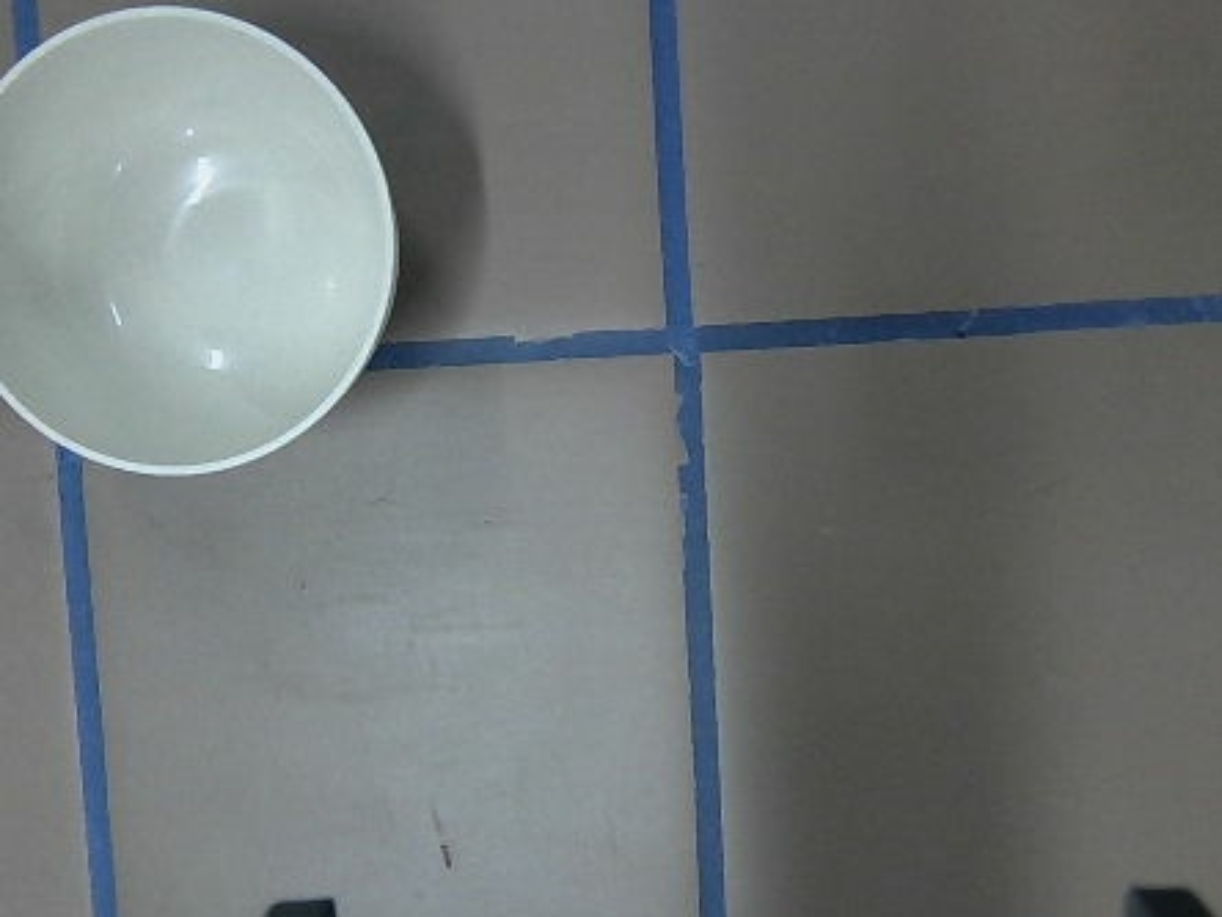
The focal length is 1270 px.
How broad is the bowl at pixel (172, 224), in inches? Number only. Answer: 5.8
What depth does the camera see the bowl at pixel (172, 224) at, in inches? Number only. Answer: 18.7
